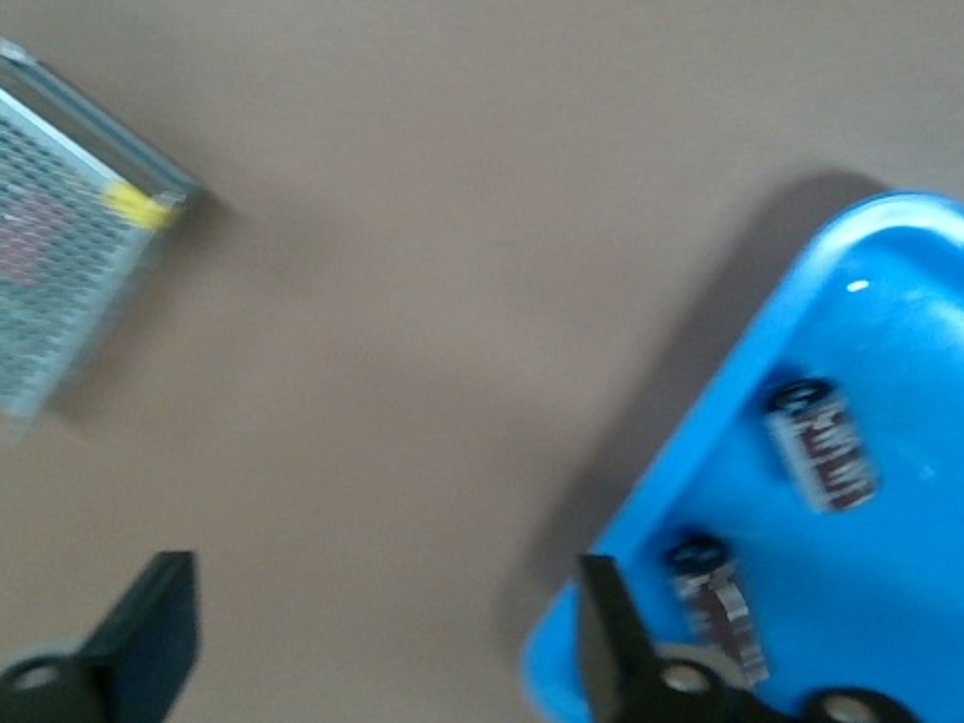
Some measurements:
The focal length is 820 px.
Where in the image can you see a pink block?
I don't see the pink block anywhere in the frame.
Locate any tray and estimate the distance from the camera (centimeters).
(937, 242), 29.2cm
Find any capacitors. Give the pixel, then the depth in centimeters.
(827, 442), 31.1cm
